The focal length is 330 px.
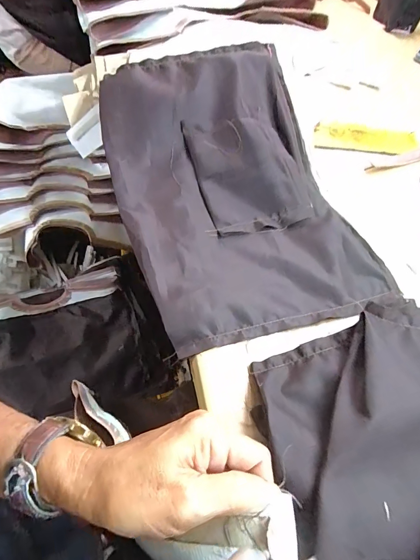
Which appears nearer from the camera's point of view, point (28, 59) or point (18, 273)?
point (18, 273)

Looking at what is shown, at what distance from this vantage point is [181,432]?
0.180 meters

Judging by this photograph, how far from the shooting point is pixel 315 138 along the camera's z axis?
487 millimetres

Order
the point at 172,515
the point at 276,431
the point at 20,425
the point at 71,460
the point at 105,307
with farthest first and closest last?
1. the point at 105,307
2. the point at 276,431
3. the point at 20,425
4. the point at 71,460
5. the point at 172,515

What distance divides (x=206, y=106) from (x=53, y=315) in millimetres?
645

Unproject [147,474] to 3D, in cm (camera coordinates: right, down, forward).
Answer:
(-3.2, 9.9, 16.6)

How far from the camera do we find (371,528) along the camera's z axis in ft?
0.755

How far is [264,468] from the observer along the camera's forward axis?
0.182m

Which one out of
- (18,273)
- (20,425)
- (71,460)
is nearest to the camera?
(71,460)

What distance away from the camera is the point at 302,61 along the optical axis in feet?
1.751

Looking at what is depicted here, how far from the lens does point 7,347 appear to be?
31.60 inches

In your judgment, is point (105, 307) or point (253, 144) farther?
point (105, 307)

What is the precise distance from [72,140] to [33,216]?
1.114 feet

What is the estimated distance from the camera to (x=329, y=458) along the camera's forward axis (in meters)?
0.247

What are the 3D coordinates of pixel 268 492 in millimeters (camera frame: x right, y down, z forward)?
(31, 114, 175)

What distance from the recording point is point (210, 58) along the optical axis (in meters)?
0.489

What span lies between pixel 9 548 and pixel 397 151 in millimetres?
647

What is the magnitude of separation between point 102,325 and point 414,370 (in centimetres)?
71.6

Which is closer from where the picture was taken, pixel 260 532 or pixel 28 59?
pixel 260 532

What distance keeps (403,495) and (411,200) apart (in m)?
0.384

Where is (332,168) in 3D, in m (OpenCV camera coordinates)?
(0.179, -0.163, 0.481)

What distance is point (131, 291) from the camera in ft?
2.752

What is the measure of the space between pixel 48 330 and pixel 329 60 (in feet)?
2.753
